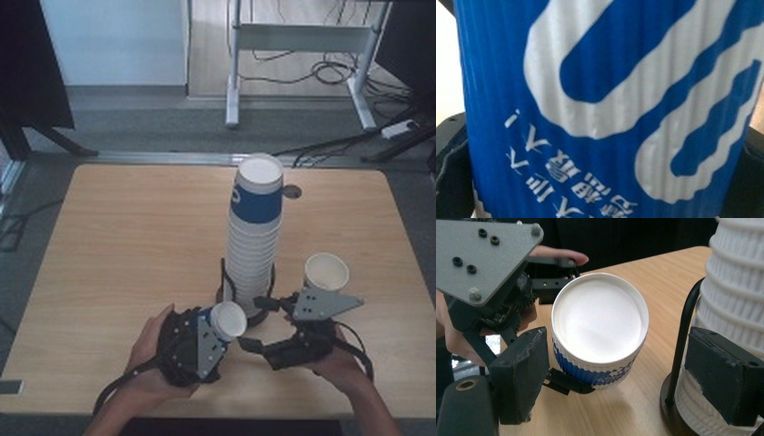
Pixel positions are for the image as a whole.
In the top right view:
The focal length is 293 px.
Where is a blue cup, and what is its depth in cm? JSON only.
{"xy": [610, 118], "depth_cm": 5.5}
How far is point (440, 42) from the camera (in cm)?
34.3
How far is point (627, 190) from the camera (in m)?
0.061
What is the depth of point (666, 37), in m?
0.049
